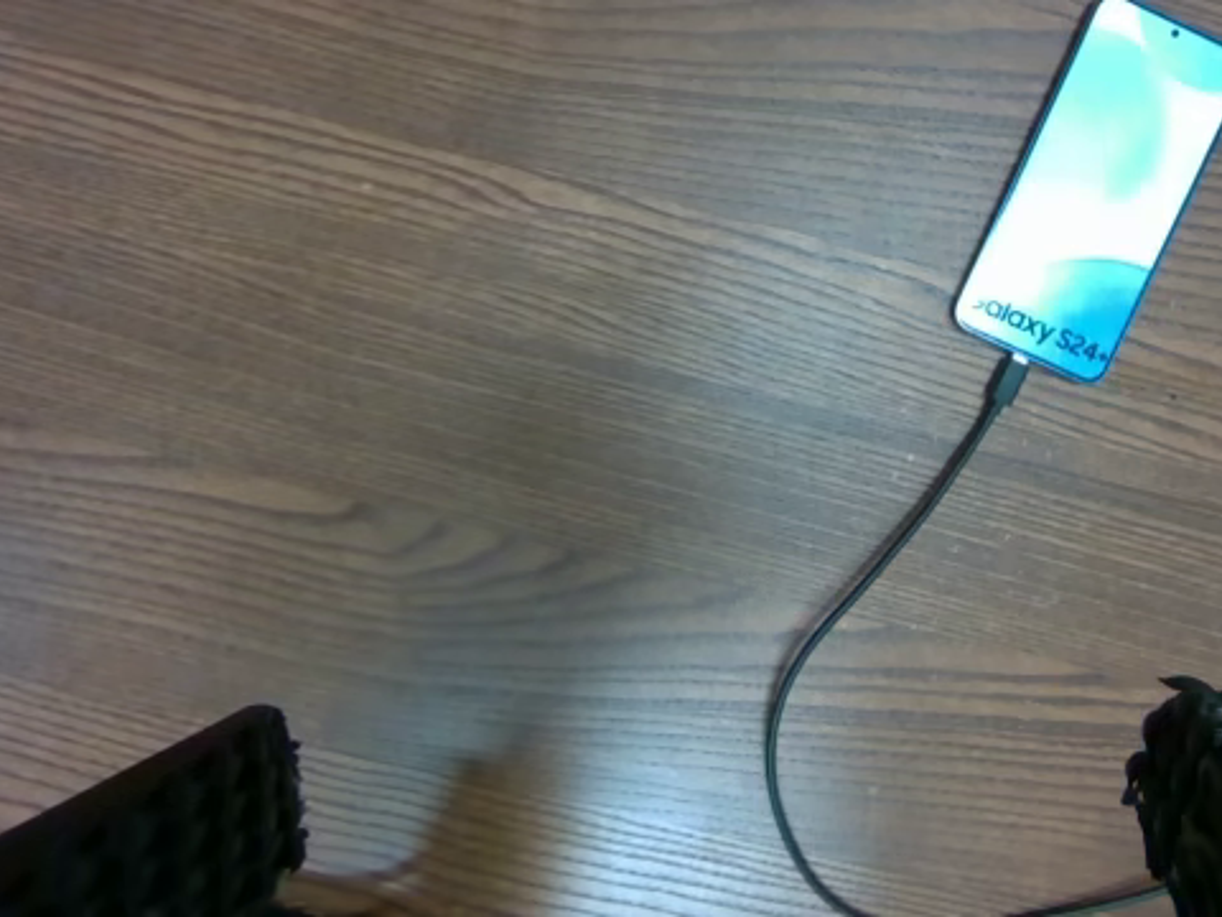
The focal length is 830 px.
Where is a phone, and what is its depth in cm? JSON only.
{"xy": [1154, 77], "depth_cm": 35.8}
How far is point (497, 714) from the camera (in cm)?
39.0
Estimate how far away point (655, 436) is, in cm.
37.8
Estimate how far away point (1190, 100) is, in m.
0.359
